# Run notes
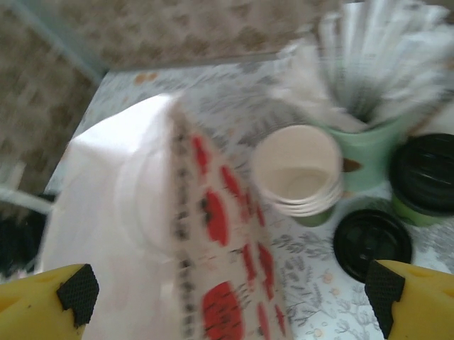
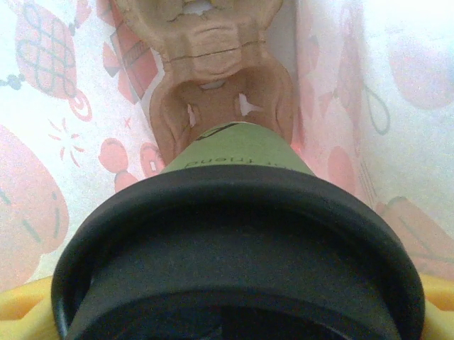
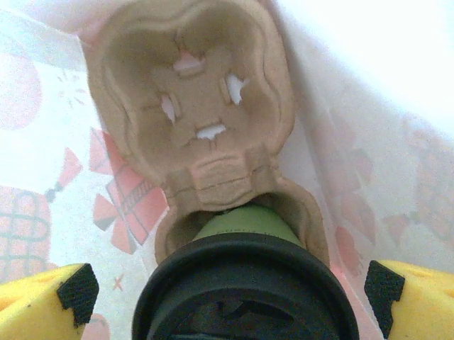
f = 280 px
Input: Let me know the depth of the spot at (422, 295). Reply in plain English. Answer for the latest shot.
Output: It's roughly 0.069 m from the lens.
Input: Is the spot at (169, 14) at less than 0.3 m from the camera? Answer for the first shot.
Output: no
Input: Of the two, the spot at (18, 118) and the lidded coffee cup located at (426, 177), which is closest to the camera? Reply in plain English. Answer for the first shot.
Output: The lidded coffee cup located at (426, 177) is closer to the camera.
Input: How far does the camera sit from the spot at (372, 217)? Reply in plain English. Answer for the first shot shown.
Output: About 0.349 m.
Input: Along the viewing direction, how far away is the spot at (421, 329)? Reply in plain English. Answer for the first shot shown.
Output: Around 0.069 m.
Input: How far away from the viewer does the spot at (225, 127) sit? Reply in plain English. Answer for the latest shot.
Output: Its depth is about 0.212 m.
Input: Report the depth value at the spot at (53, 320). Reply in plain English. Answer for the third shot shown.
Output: Estimated at 0.072 m.
